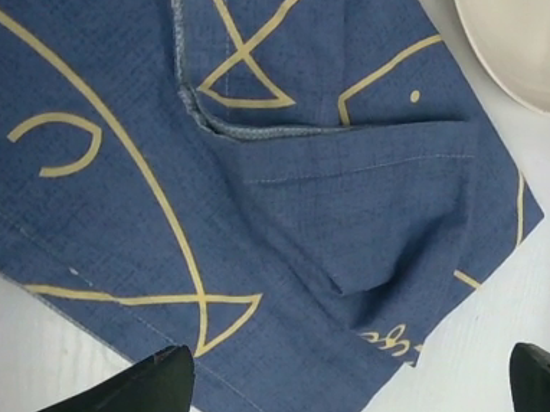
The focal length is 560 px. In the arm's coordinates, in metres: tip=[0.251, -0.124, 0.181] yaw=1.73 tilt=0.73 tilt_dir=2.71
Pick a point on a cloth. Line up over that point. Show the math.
Cloth: pixel (221, 144)
Spot straight below the gripper: (213, 240)
Error right in the picture ≈ 0.000 m
Error up in the picture ≈ 0.050 m
Picture right, in the arm's axes = (cos(yaw), sin(yaw)) = (cos(1.73), sin(1.73)) = (-0.159, 0.987)
Picture up, in the arm's axes = (-sin(yaw), cos(yaw)) = (-0.987, -0.159)
Move = error right · picture right + error up · picture up = 0.000 · (-0.159, 0.987) + 0.050 · (-0.987, -0.159) = (-0.049, -0.008) m
Goal = tip + move = (0.251, -0.124) + (-0.049, -0.008) = (0.202, -0.132) m
Length of the move = √((-0.049)² + (-0.008)²) = 0.050 m
Lined up before moving (within 0.02 m)? 0.050 ≥ 0.02, so no
